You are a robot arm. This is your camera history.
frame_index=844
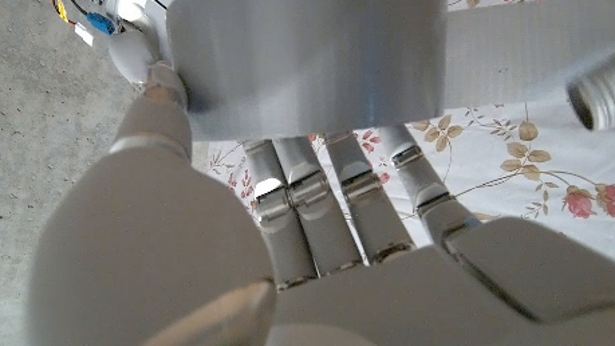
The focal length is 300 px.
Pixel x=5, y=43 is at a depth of 590 mm.
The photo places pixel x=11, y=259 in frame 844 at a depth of 637 mm.
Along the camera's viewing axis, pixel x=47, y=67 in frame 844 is 648 mm out.
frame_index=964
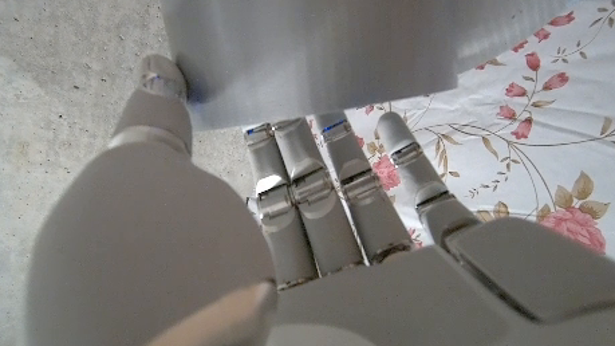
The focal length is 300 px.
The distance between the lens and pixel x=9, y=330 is 726 mm.
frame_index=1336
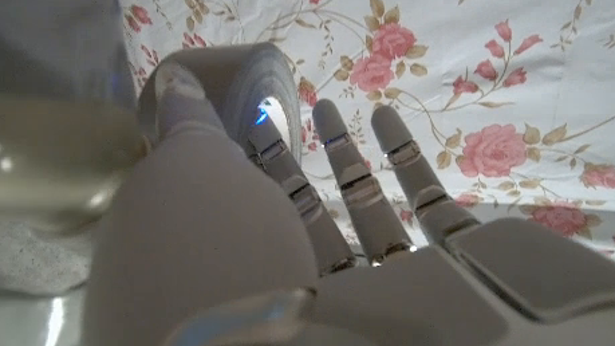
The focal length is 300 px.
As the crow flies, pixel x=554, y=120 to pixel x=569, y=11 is 118 mm.
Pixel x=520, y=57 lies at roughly 393 mm from the camera.
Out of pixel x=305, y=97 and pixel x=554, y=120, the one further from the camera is pixel x=305, y=97.
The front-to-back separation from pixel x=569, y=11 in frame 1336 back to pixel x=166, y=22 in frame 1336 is 162 mm.
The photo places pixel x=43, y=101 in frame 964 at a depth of 599 mm.
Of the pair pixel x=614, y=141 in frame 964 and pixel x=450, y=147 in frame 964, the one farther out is pixel x=450, y=147 in frame 964.
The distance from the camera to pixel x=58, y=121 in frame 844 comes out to 677 mm.
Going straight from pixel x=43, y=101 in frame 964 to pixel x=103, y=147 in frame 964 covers 147 mm.
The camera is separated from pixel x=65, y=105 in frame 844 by 684 mm.
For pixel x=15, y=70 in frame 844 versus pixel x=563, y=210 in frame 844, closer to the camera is pixel x=563, y=210 in frame 844.
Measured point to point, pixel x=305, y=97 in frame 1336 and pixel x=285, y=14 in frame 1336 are 122 mm apart.
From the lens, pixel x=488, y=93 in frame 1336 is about 426 mm away.
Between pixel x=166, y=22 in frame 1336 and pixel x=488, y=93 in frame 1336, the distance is 517 mm.
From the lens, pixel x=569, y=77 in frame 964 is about 379 mm away.
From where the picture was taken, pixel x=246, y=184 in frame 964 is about 1023 mm away.
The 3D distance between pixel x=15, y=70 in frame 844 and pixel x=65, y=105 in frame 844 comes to 107 mm.
